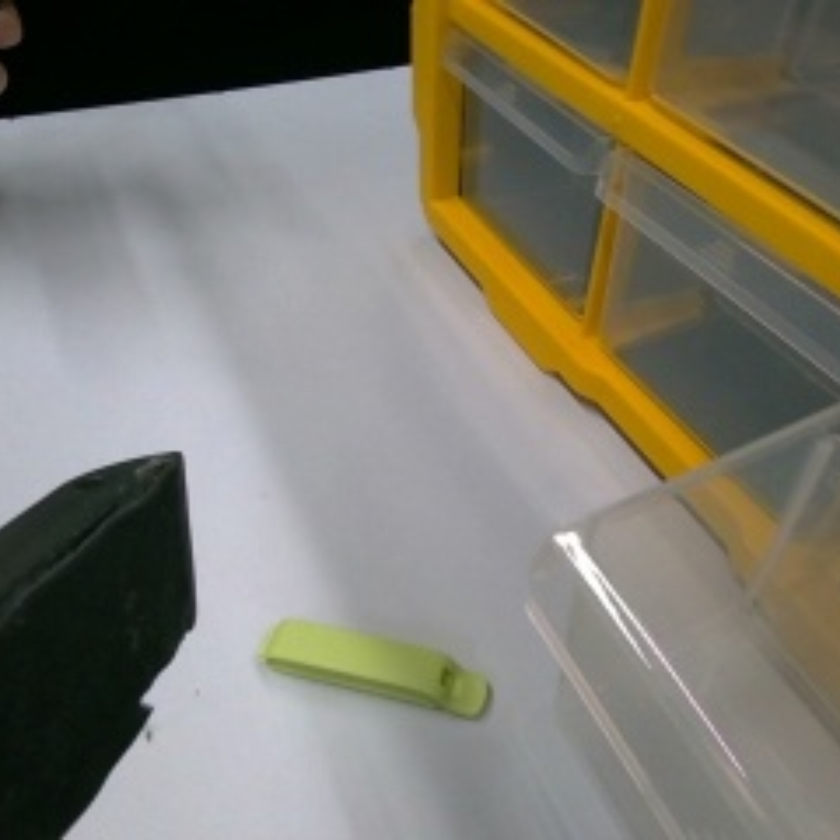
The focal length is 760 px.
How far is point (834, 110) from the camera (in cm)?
18.4
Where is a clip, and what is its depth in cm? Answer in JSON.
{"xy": [376, 670], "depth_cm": 21.7}
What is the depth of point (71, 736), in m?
0.07
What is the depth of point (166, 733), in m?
0.21
